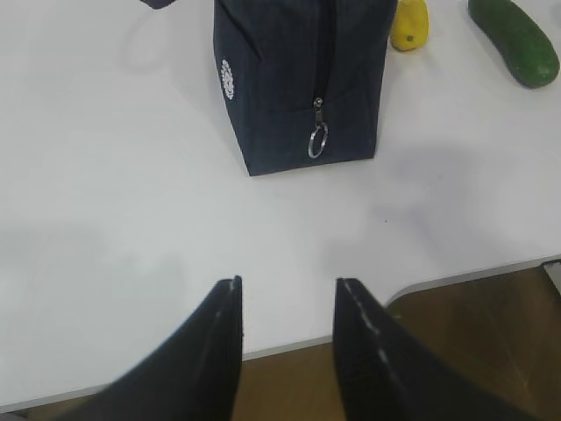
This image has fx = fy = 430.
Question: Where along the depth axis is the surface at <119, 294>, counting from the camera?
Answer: ~38.0 centimeters

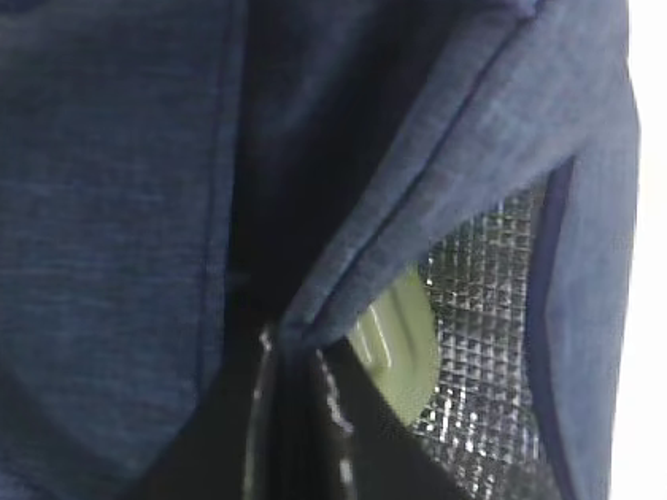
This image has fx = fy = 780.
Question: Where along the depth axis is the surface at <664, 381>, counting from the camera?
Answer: ~36.1 centimeters

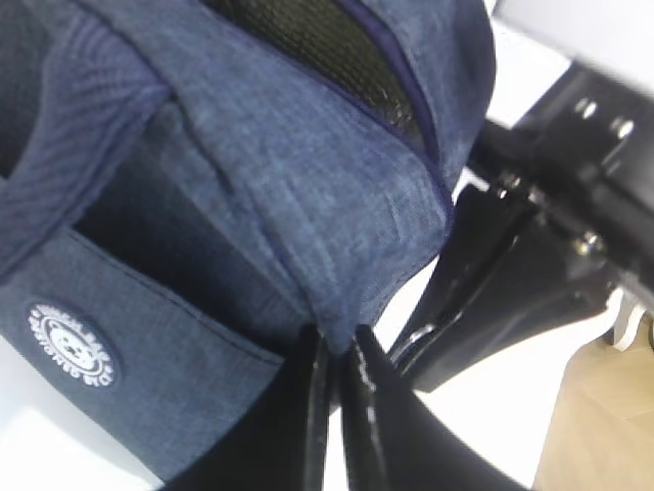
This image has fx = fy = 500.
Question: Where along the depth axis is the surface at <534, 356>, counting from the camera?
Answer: ~29.9 centimeters

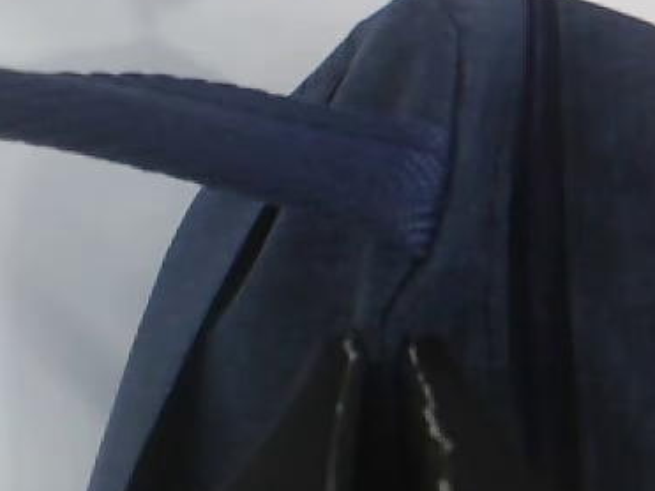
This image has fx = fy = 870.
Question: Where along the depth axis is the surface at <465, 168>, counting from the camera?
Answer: ~14.0 centimeters

